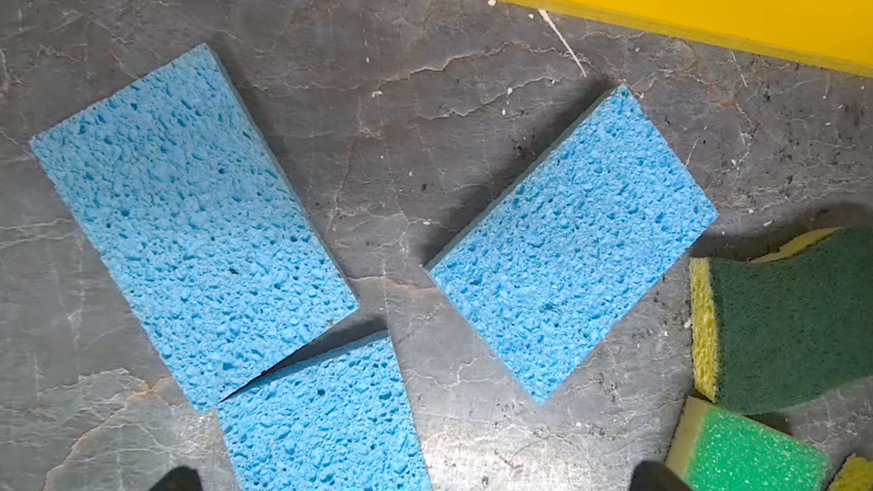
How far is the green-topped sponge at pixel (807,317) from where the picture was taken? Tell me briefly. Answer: Maybe 0.233 metres.
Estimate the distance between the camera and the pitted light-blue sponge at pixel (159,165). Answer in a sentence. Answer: Its depth is about 0.196 metres.
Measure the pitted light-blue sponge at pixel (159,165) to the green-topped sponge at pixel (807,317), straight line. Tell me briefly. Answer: Roughly 0.294 metres.
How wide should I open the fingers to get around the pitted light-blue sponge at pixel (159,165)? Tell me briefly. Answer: roughly 0.075 metres
